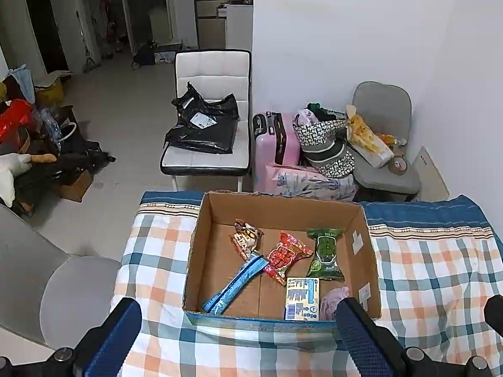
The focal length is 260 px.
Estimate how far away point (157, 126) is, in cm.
211.7
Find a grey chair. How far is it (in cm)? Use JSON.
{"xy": [23, 272], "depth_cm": 69.3}
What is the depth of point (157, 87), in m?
2.620
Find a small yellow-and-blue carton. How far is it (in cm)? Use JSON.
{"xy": [302, 298], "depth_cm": 45.2}
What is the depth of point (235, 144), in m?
1.256
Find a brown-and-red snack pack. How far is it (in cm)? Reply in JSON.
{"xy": [245, 237], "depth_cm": 51.9}
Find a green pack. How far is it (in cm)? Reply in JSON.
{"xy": [326, 254], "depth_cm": 50.8}
